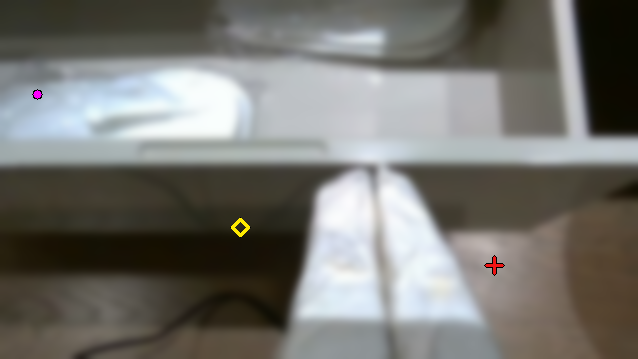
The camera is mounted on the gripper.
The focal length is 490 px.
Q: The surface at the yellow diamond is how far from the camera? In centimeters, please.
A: 48.0
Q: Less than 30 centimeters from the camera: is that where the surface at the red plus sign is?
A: no
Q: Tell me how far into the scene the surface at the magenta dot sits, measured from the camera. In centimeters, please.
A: 52.2
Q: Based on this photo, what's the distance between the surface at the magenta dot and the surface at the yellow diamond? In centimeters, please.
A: 26.0
